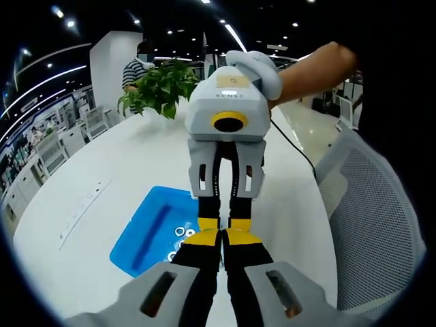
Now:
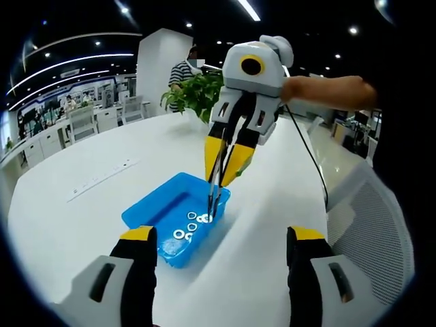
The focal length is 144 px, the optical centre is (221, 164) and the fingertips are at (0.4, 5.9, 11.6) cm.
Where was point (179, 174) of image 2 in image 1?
[153, 189]
